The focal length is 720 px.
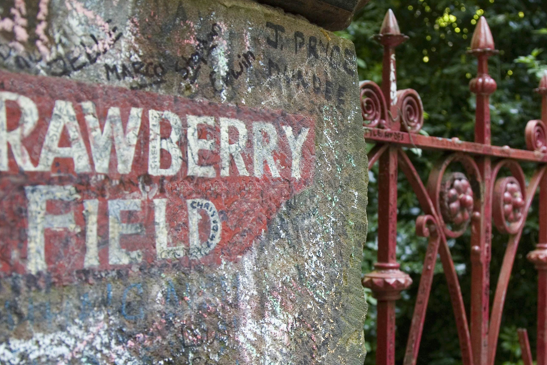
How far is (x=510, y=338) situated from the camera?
433 centimetres

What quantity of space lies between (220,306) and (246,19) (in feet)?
1.29

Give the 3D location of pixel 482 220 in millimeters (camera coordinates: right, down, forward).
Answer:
(534, 96, 1790)

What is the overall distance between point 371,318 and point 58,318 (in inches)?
131

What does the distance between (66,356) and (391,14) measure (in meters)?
1.02

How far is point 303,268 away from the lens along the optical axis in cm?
105

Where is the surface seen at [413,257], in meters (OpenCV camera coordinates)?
(0.79, 0.42, 3.96)

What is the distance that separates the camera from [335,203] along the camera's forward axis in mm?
1115

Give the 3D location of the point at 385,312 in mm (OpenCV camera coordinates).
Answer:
(230, 268, 1453)

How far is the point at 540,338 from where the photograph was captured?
84.1 inches

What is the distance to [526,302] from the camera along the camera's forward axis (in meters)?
4.80

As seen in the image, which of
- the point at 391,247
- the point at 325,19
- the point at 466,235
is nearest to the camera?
the point at 325,19

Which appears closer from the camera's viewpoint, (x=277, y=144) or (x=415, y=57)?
(x=277, y=144)

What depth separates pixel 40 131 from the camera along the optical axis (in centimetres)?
78

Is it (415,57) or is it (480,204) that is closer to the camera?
(480,204)

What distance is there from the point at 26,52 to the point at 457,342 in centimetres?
448

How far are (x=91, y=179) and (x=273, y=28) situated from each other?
0.37 meters

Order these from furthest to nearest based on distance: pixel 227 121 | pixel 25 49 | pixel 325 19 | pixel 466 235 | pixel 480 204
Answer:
pixel 466 235, pixel 480 204, pixel 325 19, pixel 227 121, pixel 25 49

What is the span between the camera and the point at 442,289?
4.82 m

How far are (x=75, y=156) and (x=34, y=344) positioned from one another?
8.0 inches

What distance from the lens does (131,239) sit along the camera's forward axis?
851mm

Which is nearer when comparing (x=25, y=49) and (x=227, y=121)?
(x=25, y=49)

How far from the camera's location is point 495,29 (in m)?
4.70
